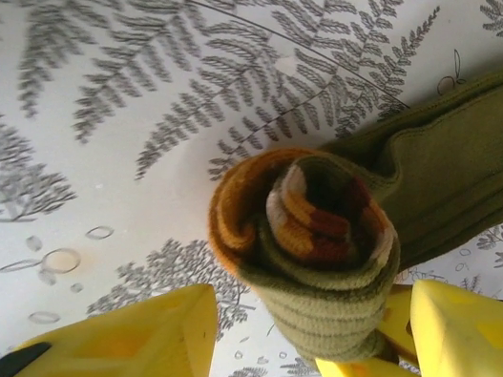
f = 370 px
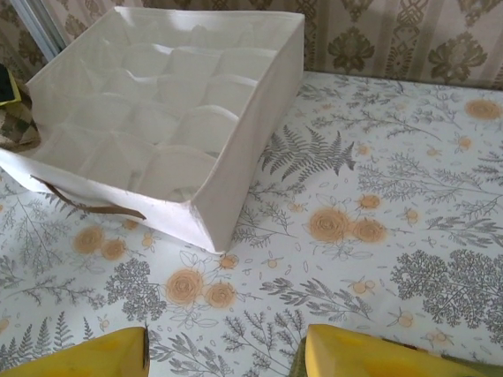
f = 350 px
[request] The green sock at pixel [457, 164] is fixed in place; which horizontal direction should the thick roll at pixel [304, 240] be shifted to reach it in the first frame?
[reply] Right
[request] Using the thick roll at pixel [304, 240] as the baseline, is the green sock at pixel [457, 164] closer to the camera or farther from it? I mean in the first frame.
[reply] Farther
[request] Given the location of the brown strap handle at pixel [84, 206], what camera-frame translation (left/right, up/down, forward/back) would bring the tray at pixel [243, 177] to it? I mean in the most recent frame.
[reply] Left by 18.9cm, down by 3.2cm, forward by 2.7cm
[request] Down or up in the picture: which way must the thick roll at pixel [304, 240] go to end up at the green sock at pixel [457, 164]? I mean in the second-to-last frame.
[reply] Up
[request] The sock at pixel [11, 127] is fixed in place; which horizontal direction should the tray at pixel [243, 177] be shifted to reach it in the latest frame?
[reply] Left
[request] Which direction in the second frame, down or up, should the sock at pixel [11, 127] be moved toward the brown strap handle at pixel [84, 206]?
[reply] Down
